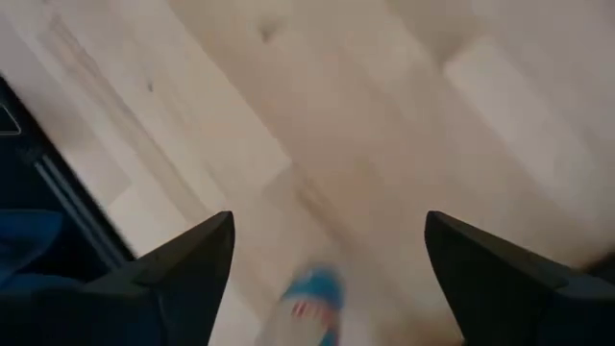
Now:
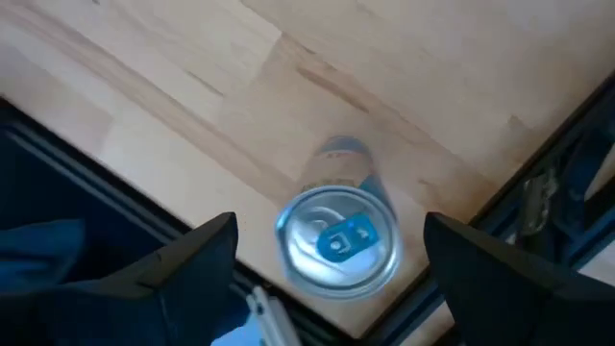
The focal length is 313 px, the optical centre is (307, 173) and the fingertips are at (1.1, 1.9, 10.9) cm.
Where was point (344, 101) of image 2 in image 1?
[328, 233]
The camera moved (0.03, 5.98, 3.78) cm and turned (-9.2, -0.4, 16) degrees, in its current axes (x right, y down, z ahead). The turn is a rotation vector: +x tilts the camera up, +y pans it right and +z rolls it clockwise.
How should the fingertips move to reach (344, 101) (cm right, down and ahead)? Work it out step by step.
Match in image 1: (328, 233)
Lens distortion: small
Without the rotation = (328, 233) rotated by (9.2, 0.4, -16) degrees = (338, 174)
Shift in y = 174 − 101 = 73 px
Pixels from centre = 174 − 173 = 1 px
Depth = (focal length × move down − pixels from centre × move ahead) / shift = (313 × 5.98 − 1 × 3.78) / 73 = (1871.74 − 3.78) / 73 = 1867.96 / 73 = 25.6 cm
Right of the camera = (x − centre x) × depth / focal length = (344 − 307) × 25.6 / 313 = 3.0 cm
Down from the camera = (y − centre y) × depth / focal length = (101 − 173) × 25.6 / 313 = -5.9 cm
Offset = (right, down, depth) − fingertips = (3.0, -5.9, 25.6) − (1.1, 1.9, 10.9) = (1.9, -7.8, 14.7) cm
Would the fingertips close on that exact spot? no
